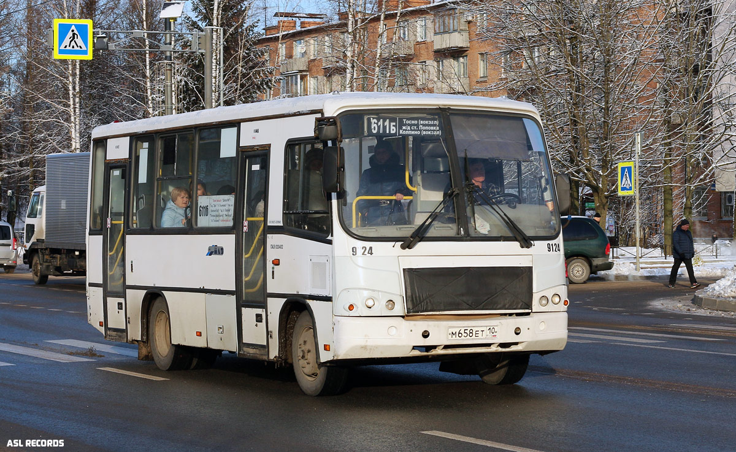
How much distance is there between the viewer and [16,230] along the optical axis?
6825 centimetres

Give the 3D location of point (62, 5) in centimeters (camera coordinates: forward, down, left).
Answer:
(5422, -1082, 1500)

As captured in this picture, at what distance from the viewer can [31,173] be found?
199ft

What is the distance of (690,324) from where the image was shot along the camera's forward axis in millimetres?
18375

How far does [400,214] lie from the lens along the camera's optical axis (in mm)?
9492

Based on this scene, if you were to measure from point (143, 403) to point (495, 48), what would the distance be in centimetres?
3142

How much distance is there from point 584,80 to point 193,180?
27081 millimetres

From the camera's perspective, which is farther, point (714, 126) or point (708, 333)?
point (714, 126)

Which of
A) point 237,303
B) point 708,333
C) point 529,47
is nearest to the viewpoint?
point 237,303

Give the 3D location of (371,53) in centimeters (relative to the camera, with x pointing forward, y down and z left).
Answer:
(4291, -670, -16)

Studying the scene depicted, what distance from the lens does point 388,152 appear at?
31.5ft

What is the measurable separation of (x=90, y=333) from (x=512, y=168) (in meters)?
9.36

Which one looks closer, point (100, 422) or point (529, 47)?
point (100, 422)

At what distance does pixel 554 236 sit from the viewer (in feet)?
33.1

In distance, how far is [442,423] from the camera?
8.62m

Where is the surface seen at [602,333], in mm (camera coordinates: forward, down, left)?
(16484, 1604, -3506)

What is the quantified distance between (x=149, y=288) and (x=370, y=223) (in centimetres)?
420

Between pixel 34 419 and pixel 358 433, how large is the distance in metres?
2.82

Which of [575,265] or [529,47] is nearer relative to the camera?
[575,265]

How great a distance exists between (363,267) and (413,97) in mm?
1705

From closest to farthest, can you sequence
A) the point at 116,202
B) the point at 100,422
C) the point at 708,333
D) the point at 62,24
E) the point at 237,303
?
the point at 100,422, the point at 237,303, the point at 116,202, the point at 708,333, the point at 62,24

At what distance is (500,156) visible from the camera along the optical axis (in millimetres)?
10062

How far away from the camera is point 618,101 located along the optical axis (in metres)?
37.2
